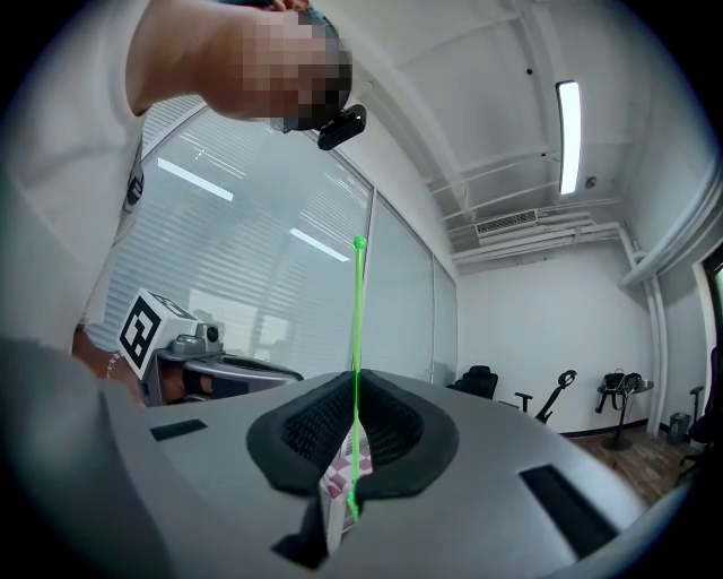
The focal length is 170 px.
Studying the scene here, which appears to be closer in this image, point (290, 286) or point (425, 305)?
point (290, 286)

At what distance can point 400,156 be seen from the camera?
179.1 cm

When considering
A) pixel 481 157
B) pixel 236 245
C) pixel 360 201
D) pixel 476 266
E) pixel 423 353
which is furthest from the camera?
pixel 476 266

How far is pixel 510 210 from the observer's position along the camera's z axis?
82.78 inches

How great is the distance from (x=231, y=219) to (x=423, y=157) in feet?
7.664

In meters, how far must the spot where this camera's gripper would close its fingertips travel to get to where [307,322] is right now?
0.639

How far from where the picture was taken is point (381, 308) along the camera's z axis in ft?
3.414

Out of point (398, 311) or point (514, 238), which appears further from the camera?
point (514, 238)

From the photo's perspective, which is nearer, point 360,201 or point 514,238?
point 360,201

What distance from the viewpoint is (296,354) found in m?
0.639

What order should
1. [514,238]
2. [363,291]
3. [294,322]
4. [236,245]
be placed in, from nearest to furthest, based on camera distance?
[236,245] → [294,322] → [363,291] → [514,238]

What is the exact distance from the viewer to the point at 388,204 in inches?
52.24

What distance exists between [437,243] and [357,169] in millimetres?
1526

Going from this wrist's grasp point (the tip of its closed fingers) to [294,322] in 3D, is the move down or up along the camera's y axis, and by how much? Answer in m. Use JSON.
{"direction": "down", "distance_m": 0.097}

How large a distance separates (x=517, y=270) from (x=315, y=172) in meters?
3.131

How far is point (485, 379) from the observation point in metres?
1.932

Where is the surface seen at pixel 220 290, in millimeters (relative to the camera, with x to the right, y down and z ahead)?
(-470, 15, 484)

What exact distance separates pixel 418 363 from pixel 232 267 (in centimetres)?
141.5

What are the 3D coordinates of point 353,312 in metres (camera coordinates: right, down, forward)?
(-0.036, 0.140, 0.878)

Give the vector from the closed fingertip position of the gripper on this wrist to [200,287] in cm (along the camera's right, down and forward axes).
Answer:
(-51.4, -4.6, 33.1)

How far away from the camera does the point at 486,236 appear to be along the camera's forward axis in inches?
83.61

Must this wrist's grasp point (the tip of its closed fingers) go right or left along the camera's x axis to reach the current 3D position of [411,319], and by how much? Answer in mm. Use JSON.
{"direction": "right", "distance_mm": 418}

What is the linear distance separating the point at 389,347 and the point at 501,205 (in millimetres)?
2832

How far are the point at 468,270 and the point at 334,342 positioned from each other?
293.7 centimetres

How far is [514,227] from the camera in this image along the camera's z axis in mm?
1792

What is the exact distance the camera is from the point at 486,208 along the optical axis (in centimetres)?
225.6

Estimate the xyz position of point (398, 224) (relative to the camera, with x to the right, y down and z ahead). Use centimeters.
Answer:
(33.0, -53.0, 141.0)
